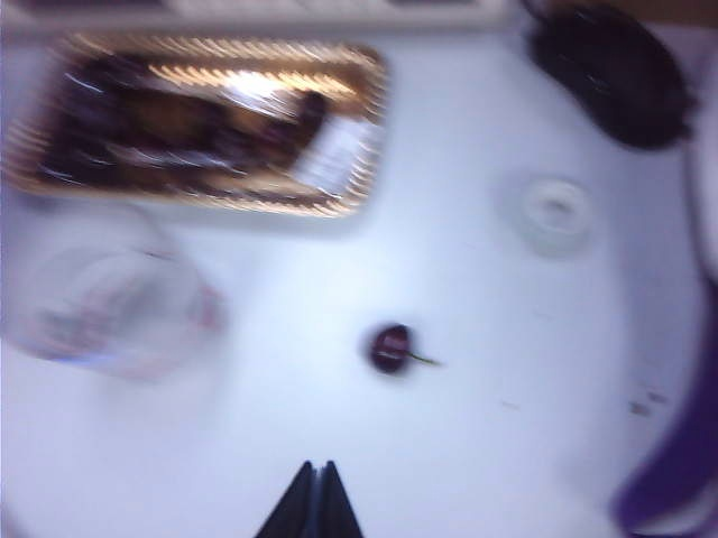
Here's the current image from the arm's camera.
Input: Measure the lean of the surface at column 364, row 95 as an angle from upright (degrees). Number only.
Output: 68
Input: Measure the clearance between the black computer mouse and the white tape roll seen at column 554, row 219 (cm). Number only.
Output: 5.2
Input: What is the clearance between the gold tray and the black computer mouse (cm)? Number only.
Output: 10.5
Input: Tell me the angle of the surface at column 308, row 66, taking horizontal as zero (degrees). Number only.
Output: 18
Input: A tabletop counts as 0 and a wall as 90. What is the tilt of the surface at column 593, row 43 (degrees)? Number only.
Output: 39
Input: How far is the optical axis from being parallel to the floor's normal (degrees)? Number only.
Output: 22
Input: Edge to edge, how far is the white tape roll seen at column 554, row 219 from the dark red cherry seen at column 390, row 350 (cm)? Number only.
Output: 9.8
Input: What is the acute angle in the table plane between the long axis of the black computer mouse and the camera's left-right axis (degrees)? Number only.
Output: 58
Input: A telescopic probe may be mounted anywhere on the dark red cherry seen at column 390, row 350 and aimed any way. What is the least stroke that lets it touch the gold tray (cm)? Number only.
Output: 7.4
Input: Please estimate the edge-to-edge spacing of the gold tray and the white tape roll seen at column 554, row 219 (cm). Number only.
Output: 9.3
